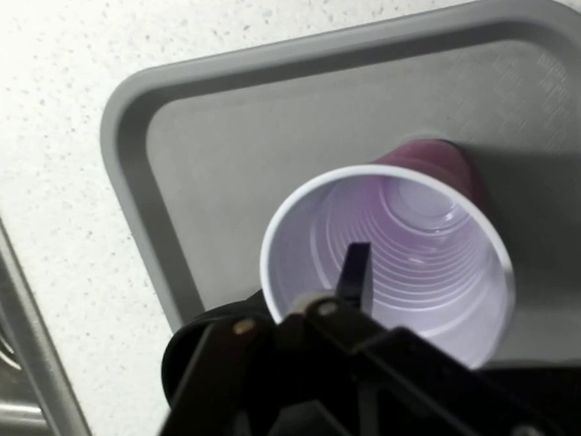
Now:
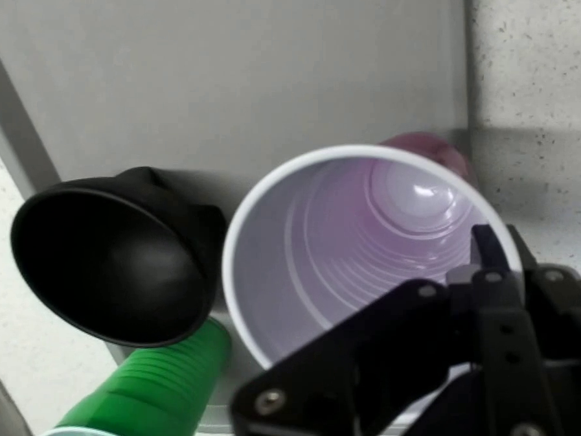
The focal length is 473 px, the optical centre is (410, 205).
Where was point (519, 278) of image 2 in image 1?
on the gripper
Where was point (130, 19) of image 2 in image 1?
[281, 146]
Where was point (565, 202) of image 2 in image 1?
out of view
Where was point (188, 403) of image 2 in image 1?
out of view
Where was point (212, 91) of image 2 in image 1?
hidden
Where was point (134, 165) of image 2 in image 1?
hidden
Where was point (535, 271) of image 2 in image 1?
on the gripper
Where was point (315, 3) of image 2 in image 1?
[463, 123]
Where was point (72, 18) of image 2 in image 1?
[228, 149]
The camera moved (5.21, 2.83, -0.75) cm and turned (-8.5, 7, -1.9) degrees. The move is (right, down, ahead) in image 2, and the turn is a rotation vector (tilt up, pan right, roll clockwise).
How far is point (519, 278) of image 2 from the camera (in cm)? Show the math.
Match in image 1: it moves with the camera, so can't triangulate
Depth by eye ≈ 12.9 cm
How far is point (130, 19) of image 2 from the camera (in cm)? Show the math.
Match in image 1: (281, 146)
Lens distortion: small
With the camera's turn undone = (281, 146) rotated by (8.5, -7, 1.9) degrees = (214, 63)
Shift in x = 214 − 130 = 84 px
Pixels from centre = 214 − 410 = -196 px
Depth = (focal length × move right − pixels from centre × move ahead) ÷ shift = (473 × 5.21 − (-196) × (-0.75)) ÷ 84 = (2464.33 − 147) ÷ 84 = 2317.33 ÷ 84 = 27.6 cm
